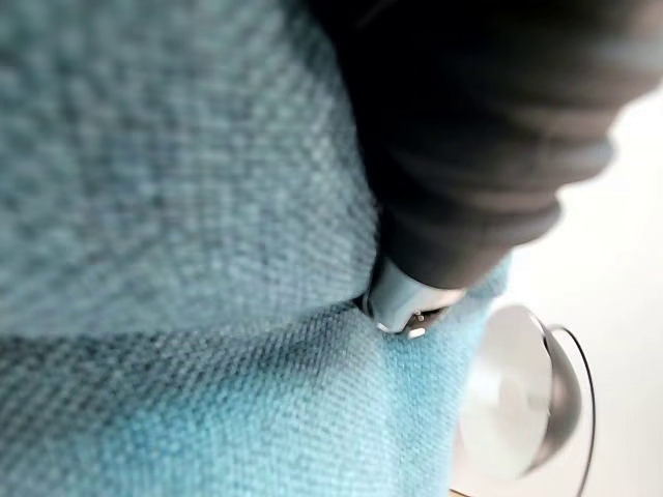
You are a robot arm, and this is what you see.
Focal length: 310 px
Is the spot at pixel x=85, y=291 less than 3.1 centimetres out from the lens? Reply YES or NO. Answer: NO.
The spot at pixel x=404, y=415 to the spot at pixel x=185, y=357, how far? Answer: About 7.3 centimetres.
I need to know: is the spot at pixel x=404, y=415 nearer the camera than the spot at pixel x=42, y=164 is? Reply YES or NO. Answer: NO.
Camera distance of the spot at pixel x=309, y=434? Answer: About 8.3 centimetres.
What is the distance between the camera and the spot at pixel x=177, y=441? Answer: About 6.5 centimetres.
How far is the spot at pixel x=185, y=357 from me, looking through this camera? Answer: About 7.0 centimetres.
